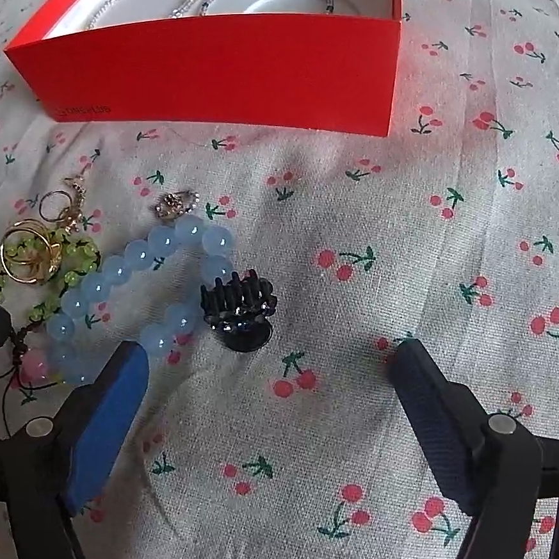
1. Compared with the red box near (x=254, y=68), is the black hair clip the object that calls for a wider grip from the robot hand?
no
2. Would the black hair clip overhang the gripper less than the red box near (x=254, y=68) does?
yes
